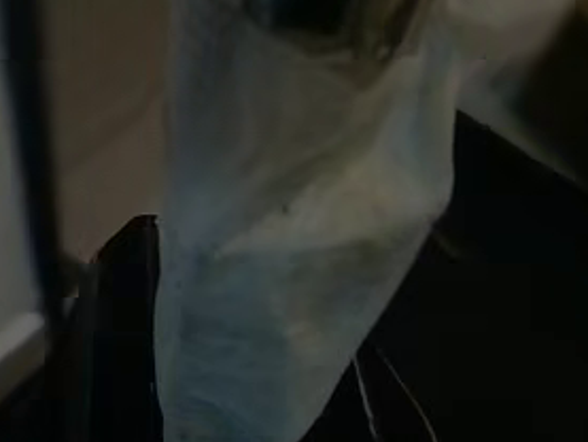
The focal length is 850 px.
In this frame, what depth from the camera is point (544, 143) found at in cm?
103.7

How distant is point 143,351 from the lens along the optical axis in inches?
2.80

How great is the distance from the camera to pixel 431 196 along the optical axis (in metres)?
0.058

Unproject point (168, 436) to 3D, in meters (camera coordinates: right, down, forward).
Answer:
(-0.010, 0.017, 0.065)

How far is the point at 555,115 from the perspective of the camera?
39.69 inches

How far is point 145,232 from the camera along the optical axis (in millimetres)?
82

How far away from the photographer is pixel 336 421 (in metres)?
0.074

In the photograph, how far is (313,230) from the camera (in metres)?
0.056

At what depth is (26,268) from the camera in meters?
0.665

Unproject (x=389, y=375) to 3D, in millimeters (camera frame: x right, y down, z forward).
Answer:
(8, 14, 79)

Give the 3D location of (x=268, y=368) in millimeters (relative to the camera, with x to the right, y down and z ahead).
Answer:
(-2, 10, 60)

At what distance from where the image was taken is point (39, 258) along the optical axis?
65.5 centimetres

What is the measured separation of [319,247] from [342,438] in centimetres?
2.3
